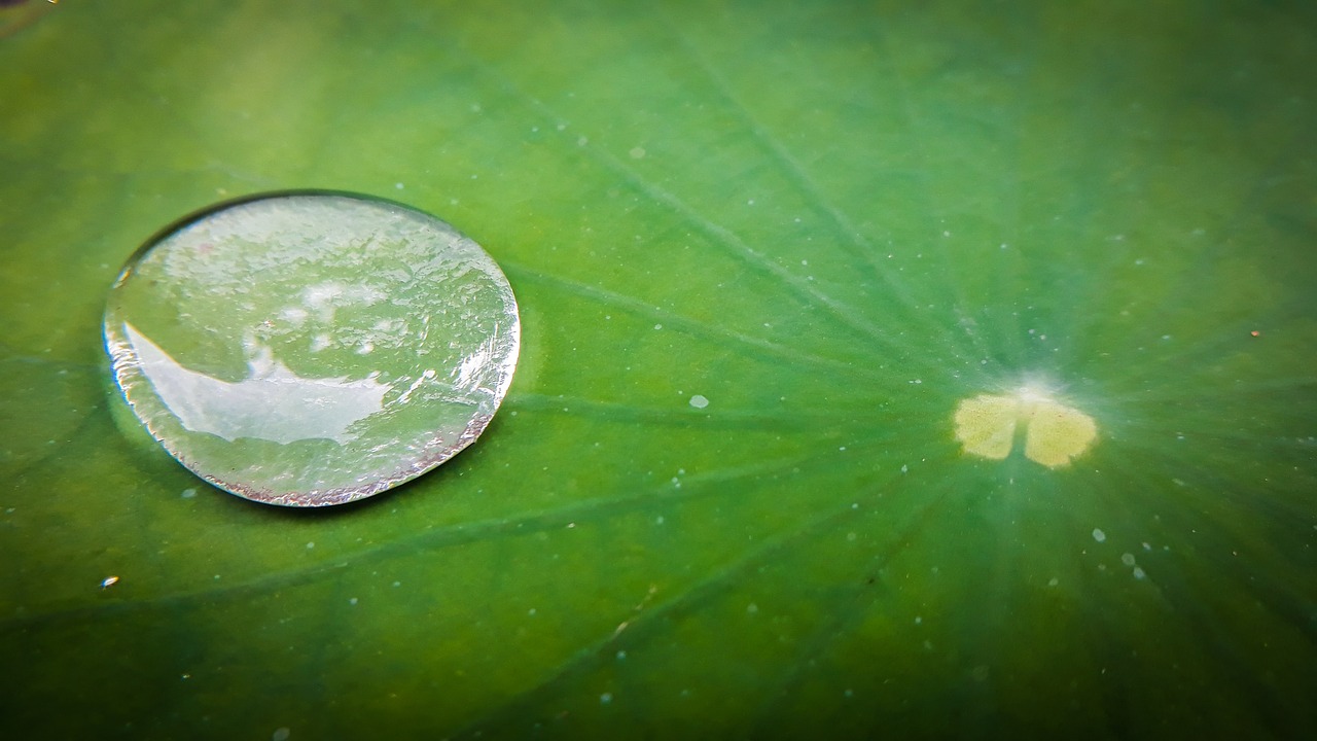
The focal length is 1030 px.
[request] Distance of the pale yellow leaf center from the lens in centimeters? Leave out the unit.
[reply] 7.8
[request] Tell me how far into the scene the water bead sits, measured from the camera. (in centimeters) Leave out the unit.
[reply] 8.0
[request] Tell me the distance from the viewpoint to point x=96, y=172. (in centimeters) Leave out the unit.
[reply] 9.0
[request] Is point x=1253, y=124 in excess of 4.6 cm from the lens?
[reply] Yes.
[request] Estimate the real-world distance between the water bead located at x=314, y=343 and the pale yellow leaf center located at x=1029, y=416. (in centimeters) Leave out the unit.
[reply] 5.5
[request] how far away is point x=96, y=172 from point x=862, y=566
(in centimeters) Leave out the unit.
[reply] 7.3
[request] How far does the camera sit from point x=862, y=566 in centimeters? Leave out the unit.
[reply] 7.4
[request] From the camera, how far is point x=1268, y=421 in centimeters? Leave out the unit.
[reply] 7.8
